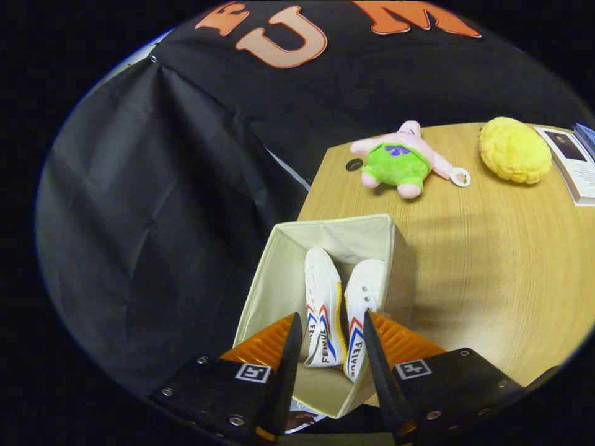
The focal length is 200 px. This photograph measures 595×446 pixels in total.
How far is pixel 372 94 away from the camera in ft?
1.863

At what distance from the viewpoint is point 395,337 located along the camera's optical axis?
8.9 centimetres

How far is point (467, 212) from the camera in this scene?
28.8cm

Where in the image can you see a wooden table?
[504, 260]

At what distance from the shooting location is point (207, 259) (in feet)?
2.566

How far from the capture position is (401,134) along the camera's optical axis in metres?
0.387

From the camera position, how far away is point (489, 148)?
23.0 cm

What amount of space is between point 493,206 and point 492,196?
0.030 m

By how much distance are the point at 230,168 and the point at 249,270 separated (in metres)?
0.550

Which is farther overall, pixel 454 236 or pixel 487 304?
pixel 454 236

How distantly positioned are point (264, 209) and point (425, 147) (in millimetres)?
801

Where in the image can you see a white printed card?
(578, 164)

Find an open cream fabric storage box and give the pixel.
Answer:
(274, 279)

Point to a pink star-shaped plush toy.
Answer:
[400, 160]

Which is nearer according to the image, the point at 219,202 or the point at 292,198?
the point at 219,202

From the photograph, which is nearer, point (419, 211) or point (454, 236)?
point (454, 236)

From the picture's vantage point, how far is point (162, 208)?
658mm

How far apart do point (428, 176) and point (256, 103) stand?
80.4cm

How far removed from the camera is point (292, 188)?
44.65 inches

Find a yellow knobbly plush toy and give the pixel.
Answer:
(514,150)

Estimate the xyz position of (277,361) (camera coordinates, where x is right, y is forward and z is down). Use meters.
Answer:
(-0.013, 0.079, 0.078)

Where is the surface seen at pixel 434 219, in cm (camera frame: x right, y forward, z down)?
(26.8, 33.5, -1.1)
